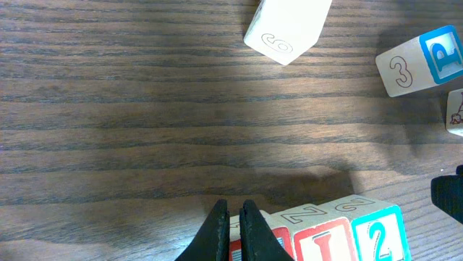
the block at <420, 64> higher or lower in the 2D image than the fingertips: higher
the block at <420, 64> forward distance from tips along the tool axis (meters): 0.06
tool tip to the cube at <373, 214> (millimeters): 69
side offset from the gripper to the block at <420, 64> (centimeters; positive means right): 11
